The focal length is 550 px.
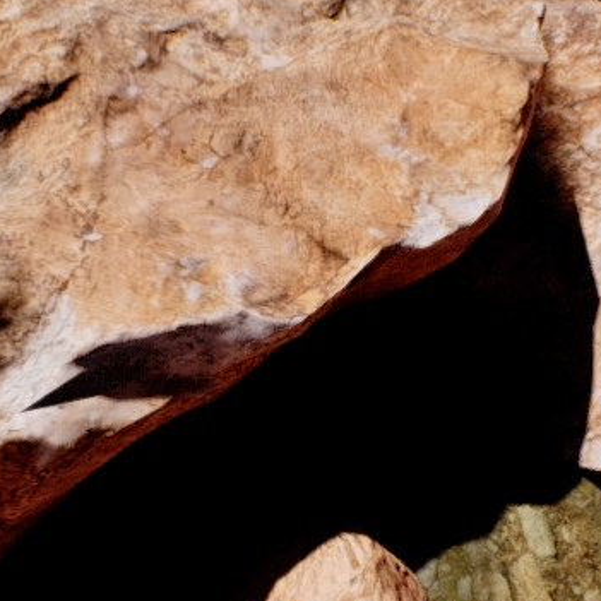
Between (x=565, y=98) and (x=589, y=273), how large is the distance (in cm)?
1333

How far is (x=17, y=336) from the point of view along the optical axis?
43.3 ft

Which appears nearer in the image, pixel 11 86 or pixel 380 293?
pixel 11 86

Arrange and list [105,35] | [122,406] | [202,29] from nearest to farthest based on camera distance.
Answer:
1. [122,406]
2. [105,35]
3. [202,29]

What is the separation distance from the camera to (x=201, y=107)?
20.8 metres

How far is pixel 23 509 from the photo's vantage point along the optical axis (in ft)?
39.3

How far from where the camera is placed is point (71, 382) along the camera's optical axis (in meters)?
12.2

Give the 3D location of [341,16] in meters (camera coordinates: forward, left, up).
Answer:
(27.24, -1.86, 12.65)

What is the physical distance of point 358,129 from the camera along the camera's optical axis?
823 inches

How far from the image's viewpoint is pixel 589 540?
20.5m

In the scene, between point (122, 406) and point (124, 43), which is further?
point (124, 43)

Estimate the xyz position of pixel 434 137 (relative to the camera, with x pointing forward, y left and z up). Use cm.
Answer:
(2062, -474, 559)

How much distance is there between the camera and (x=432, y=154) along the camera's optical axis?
2023cm

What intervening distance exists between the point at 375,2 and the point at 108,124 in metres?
18.0

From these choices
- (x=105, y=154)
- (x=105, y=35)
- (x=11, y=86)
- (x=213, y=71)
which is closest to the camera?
(x=105, y=154)

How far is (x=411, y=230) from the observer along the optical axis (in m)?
17.9

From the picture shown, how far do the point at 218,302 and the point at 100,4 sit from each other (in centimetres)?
1440

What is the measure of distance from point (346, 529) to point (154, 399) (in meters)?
7.64

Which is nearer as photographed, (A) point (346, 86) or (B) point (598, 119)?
(A) point (346, 86)

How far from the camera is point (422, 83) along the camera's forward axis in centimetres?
2205

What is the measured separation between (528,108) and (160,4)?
52.2 ft

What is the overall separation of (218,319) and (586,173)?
26.0 m

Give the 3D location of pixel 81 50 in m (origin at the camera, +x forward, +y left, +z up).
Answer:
(19.88, 7.40, 8.20)
